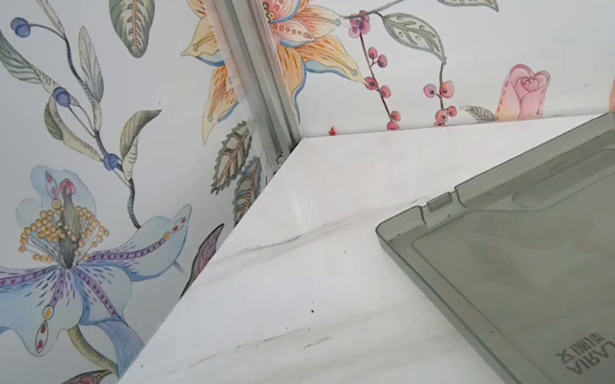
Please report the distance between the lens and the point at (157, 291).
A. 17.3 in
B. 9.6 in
A.
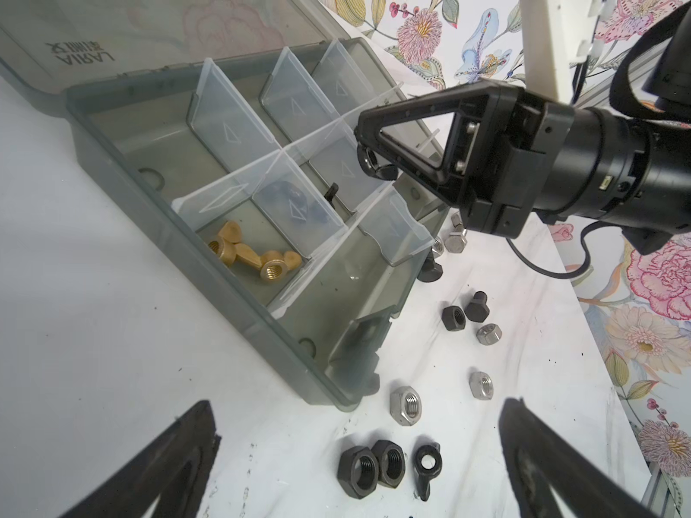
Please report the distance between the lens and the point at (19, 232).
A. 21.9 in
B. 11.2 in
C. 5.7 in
C.
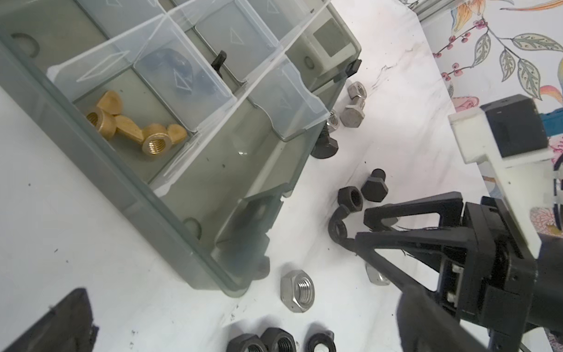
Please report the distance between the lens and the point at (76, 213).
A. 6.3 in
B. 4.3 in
A.
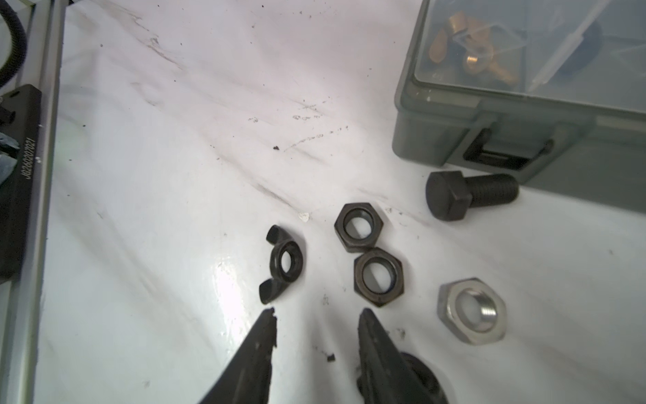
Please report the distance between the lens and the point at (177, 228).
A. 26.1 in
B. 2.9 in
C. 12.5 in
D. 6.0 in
D.
